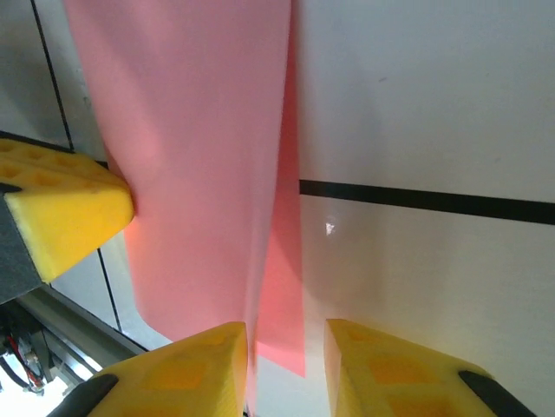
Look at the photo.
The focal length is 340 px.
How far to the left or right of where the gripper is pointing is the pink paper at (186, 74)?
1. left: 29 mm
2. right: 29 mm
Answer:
1.
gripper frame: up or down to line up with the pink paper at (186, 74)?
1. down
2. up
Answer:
2.
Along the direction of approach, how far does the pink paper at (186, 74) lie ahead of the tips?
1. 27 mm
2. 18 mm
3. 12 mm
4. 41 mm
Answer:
4.
